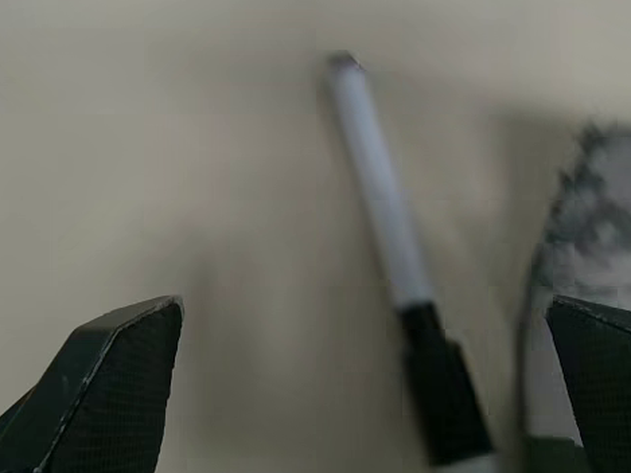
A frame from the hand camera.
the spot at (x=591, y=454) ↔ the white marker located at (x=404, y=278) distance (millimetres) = 60
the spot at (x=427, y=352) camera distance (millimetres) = 124
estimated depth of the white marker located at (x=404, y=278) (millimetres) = 134
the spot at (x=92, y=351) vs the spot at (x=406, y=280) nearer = spot at (x=92, y=351)
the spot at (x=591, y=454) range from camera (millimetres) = 85
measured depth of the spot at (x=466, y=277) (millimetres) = 136
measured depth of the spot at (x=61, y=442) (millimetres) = 58
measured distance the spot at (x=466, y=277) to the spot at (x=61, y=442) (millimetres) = 103
